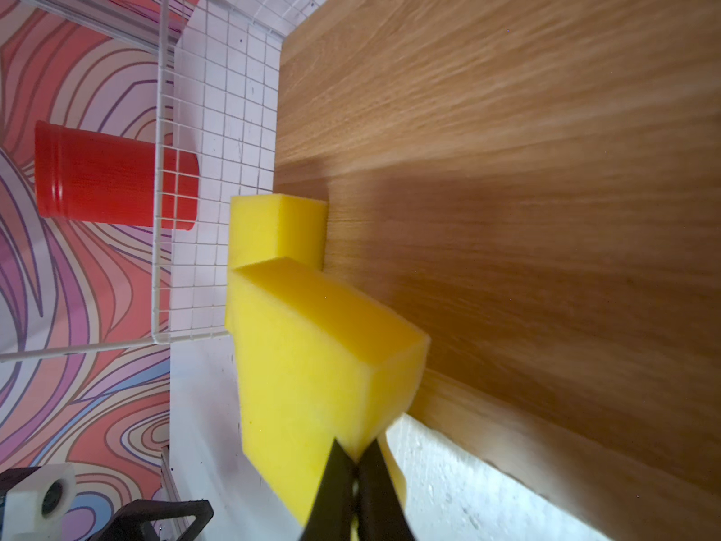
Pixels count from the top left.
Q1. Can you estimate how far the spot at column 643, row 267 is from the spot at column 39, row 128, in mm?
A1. They're about 485 millimetres apart.

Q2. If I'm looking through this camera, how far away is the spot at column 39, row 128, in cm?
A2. Roughly 30 centimetres.

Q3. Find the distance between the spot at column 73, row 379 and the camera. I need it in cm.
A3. It's roughly 51 centimetres from the lens.

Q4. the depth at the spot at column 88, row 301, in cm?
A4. It's 51 centimetres away.

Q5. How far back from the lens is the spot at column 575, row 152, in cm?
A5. I'd say 8 centimetres.

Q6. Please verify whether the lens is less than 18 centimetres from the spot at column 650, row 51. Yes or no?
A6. Yes.

